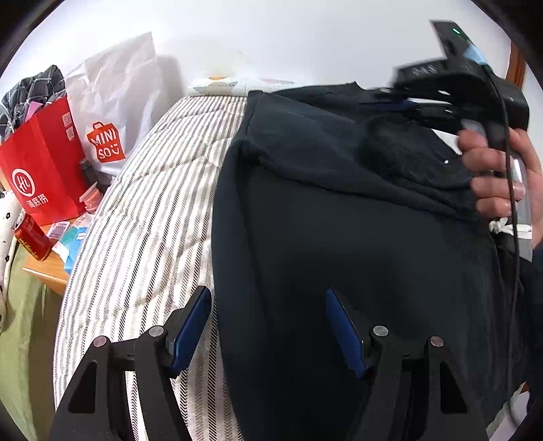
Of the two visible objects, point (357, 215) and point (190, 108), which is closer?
point (357, 215)

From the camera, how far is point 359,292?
13.0cm

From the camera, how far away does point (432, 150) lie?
13.05 inches

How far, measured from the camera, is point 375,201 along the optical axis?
7.38 inches

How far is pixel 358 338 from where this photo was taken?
0.069 meters

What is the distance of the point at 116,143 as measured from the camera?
0.311m

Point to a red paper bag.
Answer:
[43, 169]

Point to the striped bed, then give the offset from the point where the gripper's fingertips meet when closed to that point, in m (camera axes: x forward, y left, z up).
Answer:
(142, 217), offset (0.026, 0.106, 0.047)

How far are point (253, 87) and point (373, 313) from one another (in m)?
0.409

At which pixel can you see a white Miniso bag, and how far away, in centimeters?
[112,112], 26.2 centimeters

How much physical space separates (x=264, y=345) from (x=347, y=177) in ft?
0.530

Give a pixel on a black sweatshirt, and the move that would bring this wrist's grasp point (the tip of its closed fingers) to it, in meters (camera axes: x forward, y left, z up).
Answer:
(340, 244), offset (0.021, -0.055, 0.026)

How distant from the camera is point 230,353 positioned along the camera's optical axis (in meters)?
0.096

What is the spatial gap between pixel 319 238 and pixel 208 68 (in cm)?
43.0

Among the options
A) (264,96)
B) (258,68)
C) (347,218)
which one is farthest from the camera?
(258,68)

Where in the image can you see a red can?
(33, 237)

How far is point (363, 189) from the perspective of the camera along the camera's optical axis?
0.186 meters

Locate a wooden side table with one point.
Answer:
[50,267]

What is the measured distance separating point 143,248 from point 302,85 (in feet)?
1.363

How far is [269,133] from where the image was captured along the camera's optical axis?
0.206 metres

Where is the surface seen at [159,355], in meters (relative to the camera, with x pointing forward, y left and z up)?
(0.061, 0.040, -0.046)

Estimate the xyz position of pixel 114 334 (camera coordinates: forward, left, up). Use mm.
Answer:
(97, 98, -66)

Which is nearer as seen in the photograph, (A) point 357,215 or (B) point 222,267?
(B) point 222,267
